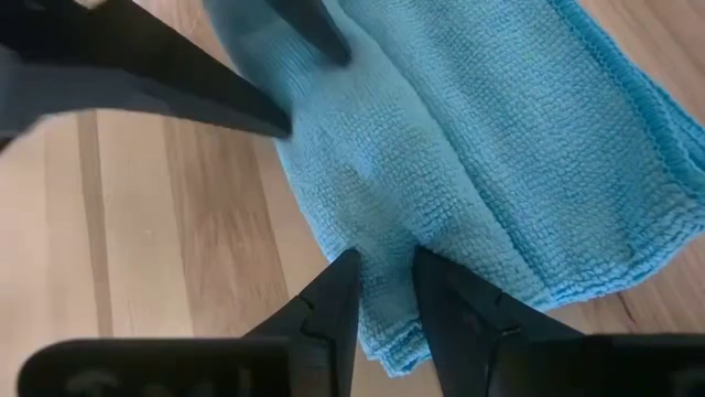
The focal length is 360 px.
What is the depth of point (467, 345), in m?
0.070
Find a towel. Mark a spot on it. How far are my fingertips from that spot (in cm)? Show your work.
Where the fingertips would meet: pixel (388, 261), depth: about 10.9 cm
Towel: pixel (380, 237), depth: about 11.0 cm
Ahead = object depth - fingertip depth = 11.0 - 10.9 = 0.1 cm
Right of the fingertips: about -0.2 cm
Down from the fingertips: about -0.7 cm
Distance = sqrt(ahead^2 + right^2 + down^2) = sqrt(0.1^2 + (-0.2)^2 + (-0.7)^2) = 0.7 cm
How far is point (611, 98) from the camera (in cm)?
9.9
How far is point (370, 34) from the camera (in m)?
0.131
